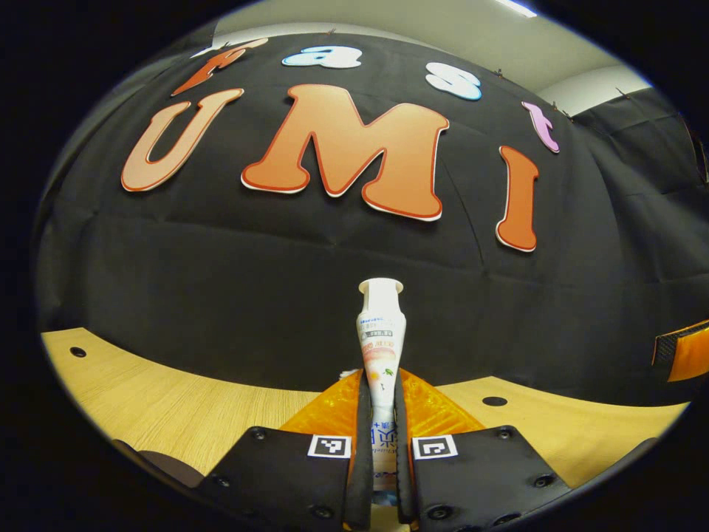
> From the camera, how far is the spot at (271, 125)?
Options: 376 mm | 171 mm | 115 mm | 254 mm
376 mm
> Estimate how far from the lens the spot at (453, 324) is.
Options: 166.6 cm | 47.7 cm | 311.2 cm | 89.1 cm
47.7 cm
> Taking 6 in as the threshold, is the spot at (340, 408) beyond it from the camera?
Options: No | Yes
No
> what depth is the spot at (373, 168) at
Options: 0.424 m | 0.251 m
0.424 m
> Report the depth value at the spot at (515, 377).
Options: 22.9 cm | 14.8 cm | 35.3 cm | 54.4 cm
54.4 cm
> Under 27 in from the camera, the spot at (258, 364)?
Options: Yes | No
Yes
